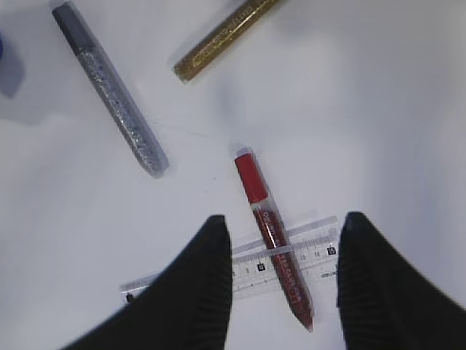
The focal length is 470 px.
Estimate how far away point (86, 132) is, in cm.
33.1
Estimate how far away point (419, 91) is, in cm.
31.8
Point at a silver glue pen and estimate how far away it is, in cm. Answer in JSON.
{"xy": [95, 62], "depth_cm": 31.5}
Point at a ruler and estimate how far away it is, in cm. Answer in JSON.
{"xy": [315, 240], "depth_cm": 32.3}
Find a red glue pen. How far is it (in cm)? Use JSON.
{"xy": [260, 199], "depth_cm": 31.9}
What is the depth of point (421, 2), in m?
0.312
